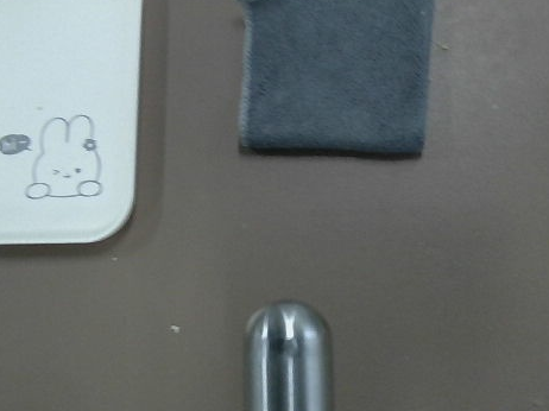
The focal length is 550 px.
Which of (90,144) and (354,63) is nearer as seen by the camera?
(354,63)

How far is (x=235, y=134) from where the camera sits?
15.19 inches

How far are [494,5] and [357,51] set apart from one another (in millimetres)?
96

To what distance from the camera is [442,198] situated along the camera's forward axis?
0.354m

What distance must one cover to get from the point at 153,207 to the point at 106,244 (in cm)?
4.3

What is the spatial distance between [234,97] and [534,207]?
208 millimetres

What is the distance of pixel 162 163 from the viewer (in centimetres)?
38.9

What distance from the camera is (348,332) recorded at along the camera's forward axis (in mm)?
342

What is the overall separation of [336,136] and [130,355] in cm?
20.0

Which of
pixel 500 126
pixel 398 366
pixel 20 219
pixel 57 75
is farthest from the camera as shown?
pixel 57 75

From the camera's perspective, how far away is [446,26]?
0.381m

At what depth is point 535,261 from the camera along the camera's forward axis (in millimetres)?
337

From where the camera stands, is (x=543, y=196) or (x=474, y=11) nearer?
(x=543, y=196)

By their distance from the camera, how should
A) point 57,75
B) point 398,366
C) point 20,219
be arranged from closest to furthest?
point 398,366 < point 20,219 < point 57,75

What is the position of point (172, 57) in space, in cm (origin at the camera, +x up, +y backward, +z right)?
(11.0, -40.9, -7.5)

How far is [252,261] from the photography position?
362 mm

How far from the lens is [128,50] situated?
41.6cm

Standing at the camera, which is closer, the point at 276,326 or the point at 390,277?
the point at 276,326

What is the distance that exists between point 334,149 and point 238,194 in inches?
2.80

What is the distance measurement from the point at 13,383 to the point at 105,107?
20.7 cm

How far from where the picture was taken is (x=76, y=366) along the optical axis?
36.3 cm

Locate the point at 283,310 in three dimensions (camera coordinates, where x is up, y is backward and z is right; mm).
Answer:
(-32, -164, 3)

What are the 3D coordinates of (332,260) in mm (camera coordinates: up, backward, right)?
(-36, -355, 37)
